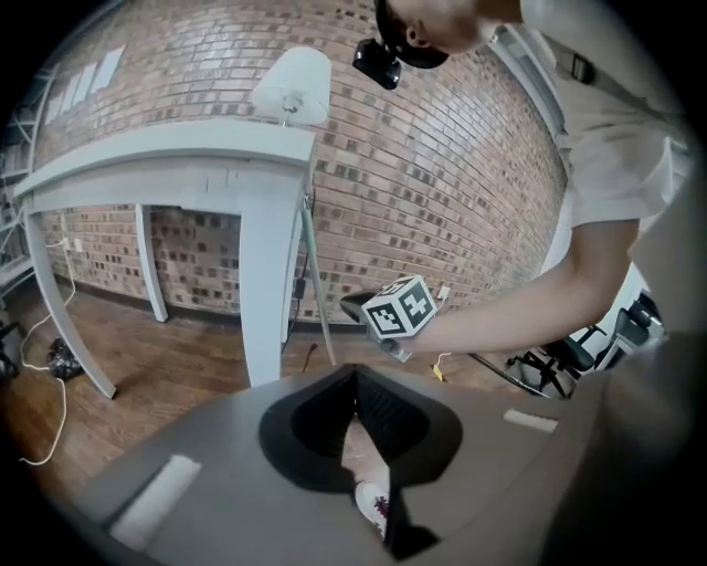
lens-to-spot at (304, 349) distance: 32.0 inches
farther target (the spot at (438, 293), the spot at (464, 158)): The spot at (438, 293)
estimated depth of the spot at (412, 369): 34.8 inches
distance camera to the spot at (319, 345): 34.2 inches
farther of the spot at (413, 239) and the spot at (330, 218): The spot at (413, 239)
